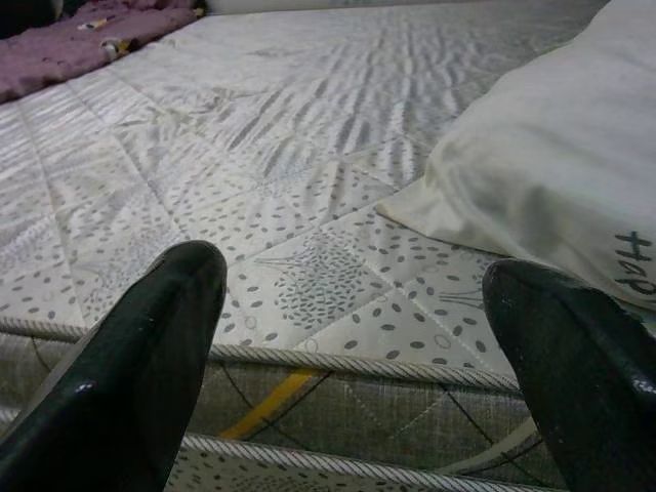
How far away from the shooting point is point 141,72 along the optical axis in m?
0.873

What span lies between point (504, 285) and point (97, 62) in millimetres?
1107

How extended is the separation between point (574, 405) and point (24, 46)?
137.3cm

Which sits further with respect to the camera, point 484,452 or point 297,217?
point 297,217

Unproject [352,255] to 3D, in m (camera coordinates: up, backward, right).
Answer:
(-0.009, -0.334, 0.018)

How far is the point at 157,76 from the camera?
0.837 metres

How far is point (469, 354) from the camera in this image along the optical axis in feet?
0.830

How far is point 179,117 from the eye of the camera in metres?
0.632

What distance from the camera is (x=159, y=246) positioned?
0.364 meters

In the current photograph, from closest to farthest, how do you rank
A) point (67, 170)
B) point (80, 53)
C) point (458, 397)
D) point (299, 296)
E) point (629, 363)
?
point (629, 363) → point (458, 397) → point (299, 296) → point (67, 170) → point (80, 53)

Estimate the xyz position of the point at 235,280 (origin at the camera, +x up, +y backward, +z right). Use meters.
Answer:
(-0.027, -0.320, -0.073)

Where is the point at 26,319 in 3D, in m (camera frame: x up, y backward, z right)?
(-0.055, -0.307, -0.225)

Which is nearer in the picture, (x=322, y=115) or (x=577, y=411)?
(x=577, y=411)

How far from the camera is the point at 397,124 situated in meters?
0.545

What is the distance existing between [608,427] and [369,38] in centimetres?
102.3

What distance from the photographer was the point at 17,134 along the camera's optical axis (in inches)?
25.02

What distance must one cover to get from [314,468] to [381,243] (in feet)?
0.568

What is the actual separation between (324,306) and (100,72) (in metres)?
0.900

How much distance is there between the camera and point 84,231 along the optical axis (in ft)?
1.296

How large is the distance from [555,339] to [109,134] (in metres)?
0.661

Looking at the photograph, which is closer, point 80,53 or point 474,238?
point 474,238

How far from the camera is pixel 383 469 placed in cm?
26.2

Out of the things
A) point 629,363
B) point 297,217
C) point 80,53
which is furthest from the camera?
point 80,53
